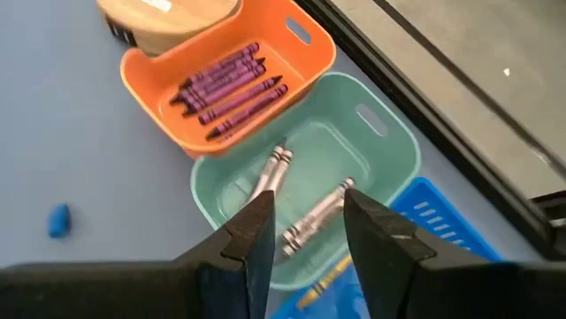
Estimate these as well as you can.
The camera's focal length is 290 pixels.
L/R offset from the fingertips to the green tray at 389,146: Right 7.8 cm
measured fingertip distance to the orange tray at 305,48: 19.7 cm
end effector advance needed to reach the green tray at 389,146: 12.9 cm
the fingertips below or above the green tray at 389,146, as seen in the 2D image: Below
